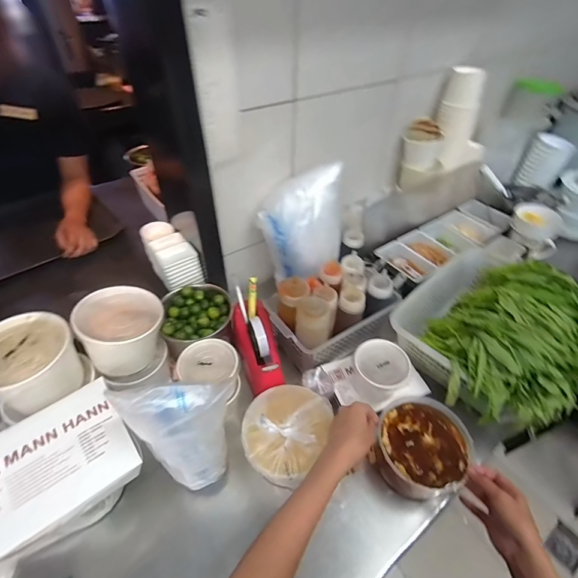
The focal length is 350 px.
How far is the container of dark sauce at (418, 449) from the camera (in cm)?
57.3
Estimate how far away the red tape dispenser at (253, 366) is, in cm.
68.9
